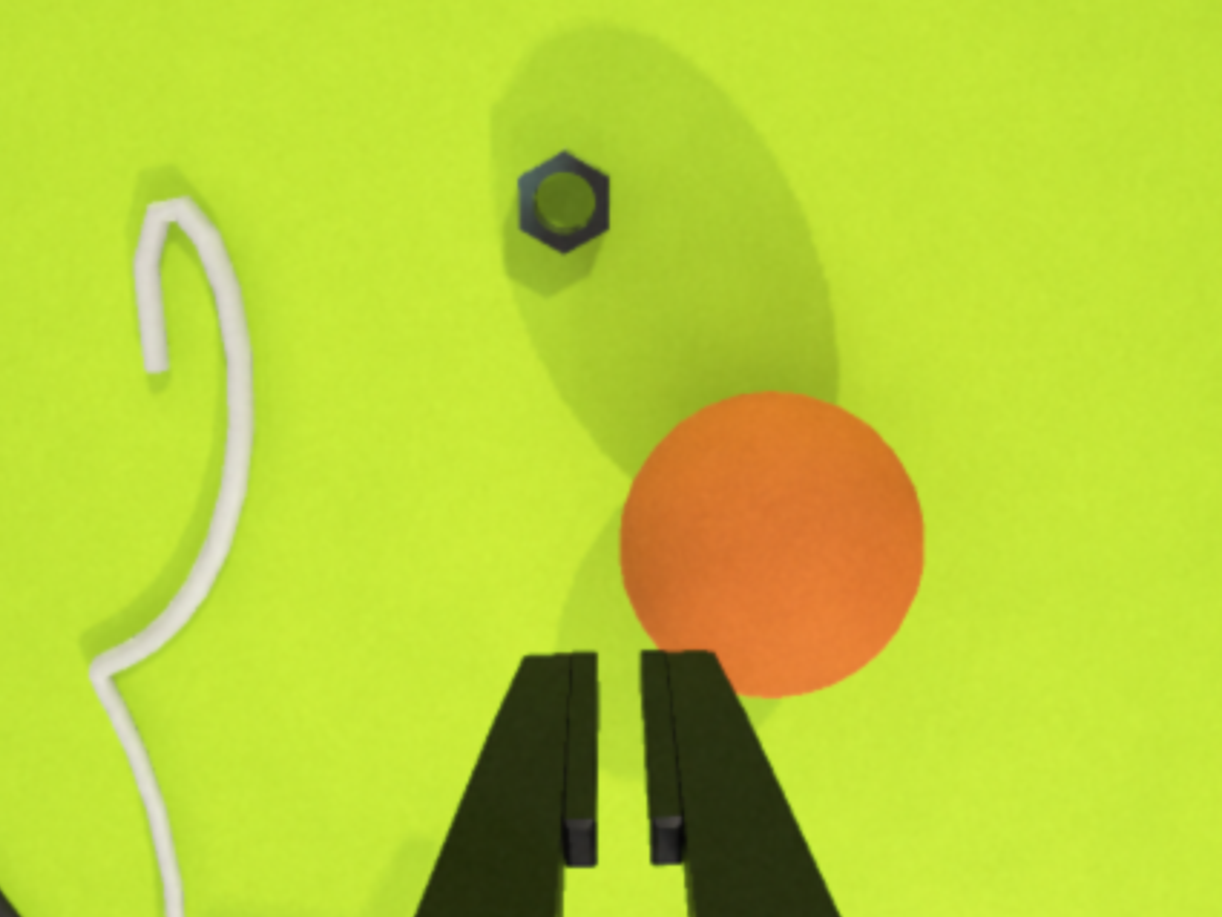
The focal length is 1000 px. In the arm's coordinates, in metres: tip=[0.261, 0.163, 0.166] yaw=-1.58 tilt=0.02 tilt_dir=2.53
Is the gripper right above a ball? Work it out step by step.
Ball: at (774, 541)
Where the gripper would land: (619, 406)
Gap right in the picture ≈ 0.019 m
Gap up in the picture ≈ -0.004 m
Picture right, in the arm's axes = (cos(yaw), sin(yaw)) = (cos(-1.58), sin(-1.58)) = (-0.009, -1.000)
Picture up, in the arm's axes = (-sin(yaw), cos(yaw)) = (1.000, -0.009)
Move = gap right × picture right + gap up × picture up = 0.019 × (-0.009, -1.000) + (-0.004) × (1.000, -0.009) = (-0.004, -0.019) m
New position = tip + move = (0.261, 0.163) + (-0.004, -0.019) = (0.257, 0.144) m
Distance to move = √((-0.004)² + (-0.019)²) = 0.019 m
Lined up (within 0.02 m)? 0.019 < 0.02, so yes
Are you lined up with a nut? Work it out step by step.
Nut: at (550, 228)
Where the gripper would land: (619, 406)
Gap right in the picture ≈ -0.009 m
Gap up in the picture ≈ 0.029 m
Picture right, in the arm's axes = (cos(yaw), sin(yaw)) = (cos(-1.58), sin(-1.58)) = (-0.009, -1.000)
Picture up, in the arm's axes = (-sin(yaw), cos(yaw)) = (1.000, -0.009)
Move = gap right × picture right + gap up × picture up = -0.009 × (-0.009, -1.000) + 0.029 × (1.000, -0.009) = (0.029, 0.009) m
New position = tip + move = (0.261, 0.163) + (0.029, 0.009) = (0.290, 0.172) m
Distance to move = √(0.029² + 0.009²) = 0.030 m
Lined up (within 0.02 m)? 0.030 ≥ 0.02, so no
